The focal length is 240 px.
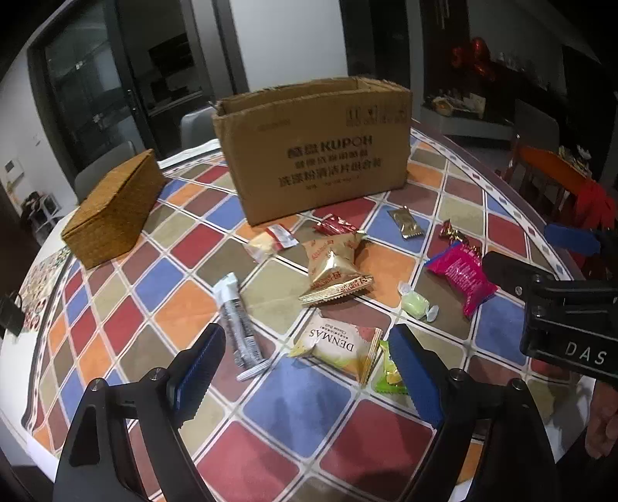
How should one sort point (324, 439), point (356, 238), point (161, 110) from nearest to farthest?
point (324, 439) < point (356, 238) < point (161, 110)

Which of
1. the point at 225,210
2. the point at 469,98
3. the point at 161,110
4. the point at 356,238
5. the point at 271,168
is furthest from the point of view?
the point at 161,110

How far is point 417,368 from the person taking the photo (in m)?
0.08

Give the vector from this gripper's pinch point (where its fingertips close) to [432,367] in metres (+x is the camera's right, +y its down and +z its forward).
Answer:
(0.048, 0.005, -0.056)

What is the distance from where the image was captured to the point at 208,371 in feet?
0.29

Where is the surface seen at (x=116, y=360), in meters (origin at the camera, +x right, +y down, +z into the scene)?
(-0.224, 0.116, 0.196)

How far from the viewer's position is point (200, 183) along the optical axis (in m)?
0.43

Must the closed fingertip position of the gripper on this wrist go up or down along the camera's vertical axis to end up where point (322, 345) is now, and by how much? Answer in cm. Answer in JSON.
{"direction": "down", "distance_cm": 2.6}

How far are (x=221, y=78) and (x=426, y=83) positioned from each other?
196.7 centimetres

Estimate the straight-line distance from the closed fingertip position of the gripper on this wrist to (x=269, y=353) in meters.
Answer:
0.08

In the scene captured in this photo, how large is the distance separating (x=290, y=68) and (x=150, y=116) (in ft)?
8.60

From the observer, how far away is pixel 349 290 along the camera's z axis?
0.666 ft

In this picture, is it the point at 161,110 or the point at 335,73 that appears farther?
the point at 161,110

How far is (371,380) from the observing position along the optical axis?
167mm

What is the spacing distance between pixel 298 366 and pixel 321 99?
25.2cm

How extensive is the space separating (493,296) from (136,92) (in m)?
1.85

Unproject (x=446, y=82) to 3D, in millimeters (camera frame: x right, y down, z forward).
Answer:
(1477, -1890, 1622)

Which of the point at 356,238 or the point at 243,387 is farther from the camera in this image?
the point at 356,238

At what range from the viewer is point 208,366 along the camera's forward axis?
0.292ft

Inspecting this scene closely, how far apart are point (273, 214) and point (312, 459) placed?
0.27 m

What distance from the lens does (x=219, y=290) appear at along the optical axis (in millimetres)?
228

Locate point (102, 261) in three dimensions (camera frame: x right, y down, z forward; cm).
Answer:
(-37.0, -0.3, 31.5)

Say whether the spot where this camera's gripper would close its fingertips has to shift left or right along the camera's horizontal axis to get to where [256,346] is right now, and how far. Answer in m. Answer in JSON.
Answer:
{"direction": "left", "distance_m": 0.041}

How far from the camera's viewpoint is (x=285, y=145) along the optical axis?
0.23 m

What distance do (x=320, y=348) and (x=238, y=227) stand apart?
0.21 meters

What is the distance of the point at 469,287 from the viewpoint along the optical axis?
179 mm

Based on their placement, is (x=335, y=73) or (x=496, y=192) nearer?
(x=496, y=192)
